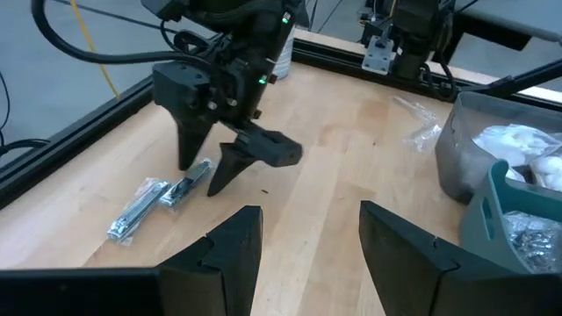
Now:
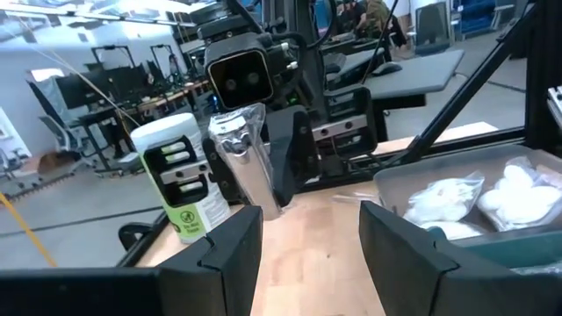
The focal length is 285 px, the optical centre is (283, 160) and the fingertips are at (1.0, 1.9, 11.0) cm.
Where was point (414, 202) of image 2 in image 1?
[488, 133]
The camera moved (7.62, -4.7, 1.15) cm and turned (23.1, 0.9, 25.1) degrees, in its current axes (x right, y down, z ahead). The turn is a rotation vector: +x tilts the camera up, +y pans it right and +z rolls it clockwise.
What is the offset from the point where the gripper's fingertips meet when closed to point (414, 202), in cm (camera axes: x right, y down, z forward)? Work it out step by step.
In image 1: (488, 133)
Lens distortion: small
Without the rotation = (488, 133) rotated by (-23.1, -0.9, -25.1) degrees = (472, 163)
Disparity in x = 472 - 414 = 58 px
Pixels from centre = 472 - 283 = 189 px
Depth = (focal length * move right - pixels from centre * move ahead) / disparity = (285 * 7.62 - 189 * 1.15) / 58 = (2171.7 - 217.35) / 58 = 1954.35 / 58 = 33.7 cm
Right of the camera = (x - centre x) * depth / focal length = (414 - 283) * 33.7 / 285 = 15.5 cm
Down from the camera = (y - centre y) * depth / focal length = (202 - 160) * 33.7 / 285 = 5.0 cm
Offset = (right, down, depth) - fingertips = (15.5, 5.0, 33.7) - (1.0, 1.9, 11.0) = (14.5, 3.1, 22.7) cm
Between the fingers? no
